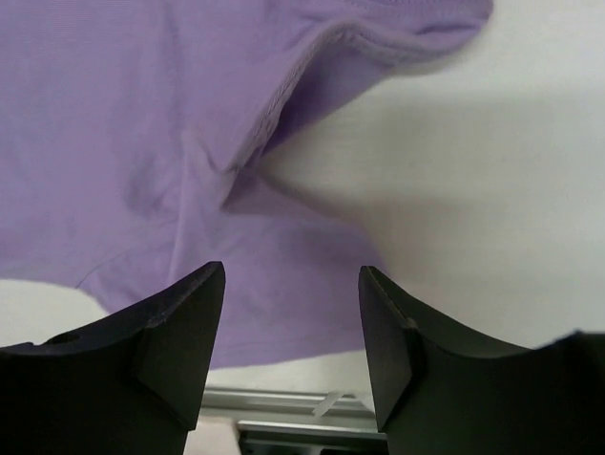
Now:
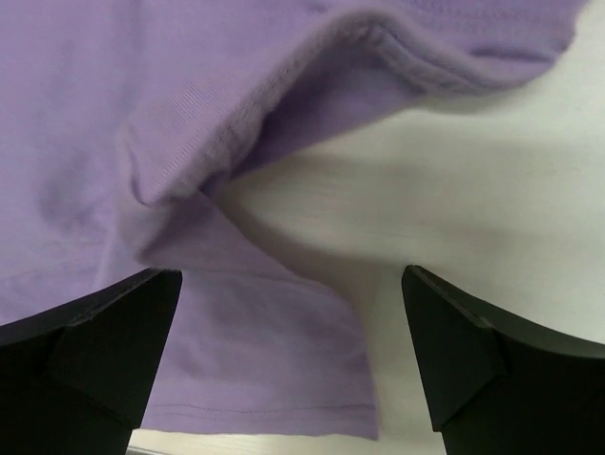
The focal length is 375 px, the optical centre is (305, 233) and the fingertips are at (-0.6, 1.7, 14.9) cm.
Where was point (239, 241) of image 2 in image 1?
[280, 200]
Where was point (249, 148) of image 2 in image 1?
[274, 129]
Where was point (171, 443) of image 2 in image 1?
[249, 377]
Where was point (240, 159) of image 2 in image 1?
[269, 137]
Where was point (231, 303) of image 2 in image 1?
[278, 252]
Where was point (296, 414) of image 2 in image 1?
[339, 334]
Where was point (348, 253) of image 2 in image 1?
[362, 195]
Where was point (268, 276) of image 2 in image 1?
[304, 225]
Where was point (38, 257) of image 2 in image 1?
[127, 241]
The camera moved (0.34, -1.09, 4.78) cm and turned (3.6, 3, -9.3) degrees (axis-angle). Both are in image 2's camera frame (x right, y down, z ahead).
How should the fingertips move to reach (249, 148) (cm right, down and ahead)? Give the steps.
In image 1: (274, 129)
Lens distortion: small
Without the rotation = (274, 129) rotated by (-3.6, -3, 9.3) degrees = (270, 148)
Parallax in x = 270 - 249 = 21 px
Pixels from centre = 270 - 305 = -35 px
Depth = (focal length * move right - pixels from centre * move ahead) / parallax = (375 * 0.34 - (-35) * 4.78) / 21 = (127.5 - (-167.3)) / 21 = 294.8 / 21 = 14.0 cm
Right of the camera = (x - centre x) * depth / focal length = (249 - 305) * 14.0 / 375 = -2.1 cm
Down from the camera = (y - centre y) * depth / focal length = (148 - 233) * 14.0 / 375 = -3.2 cm
Offset = (right, down, depth) - fingertips = (-2.1, -3.2, 14.0) - (-0.6, 1.7, 14.9) = (-1.5, -4.9, -0.9) cm
Between the fingers? no
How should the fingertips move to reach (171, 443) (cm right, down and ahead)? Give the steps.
In image 1: (249, 377)
Lens distortion: small
Without the rotation = (249, 377) rotated by (-3.6, -3, 9.3) degrees = (202, 393)
Parallax in y = 393 - 443 = -50 px
Pixels from centre = 393 - 233 = 160 px
Depth = (focal length * move down - pixels from centre * move ahead) / parallax = (375 * (-1.09) - 160 * 4.78) / (-50) = (-408.75 - 764.8) / (-50) = -1173.55 / (-50) = 23.5 cm
Right of the camera: about -8.5 cm
Down from the camera: about 13.4 cm
Offset = (right, down, depth) - fingertips = (-8.5, 13.4, 23.5) - (-0.6, 1.7, 14.9) = (-7.9, 11.7, 8.6) cm
Between the fingers? no
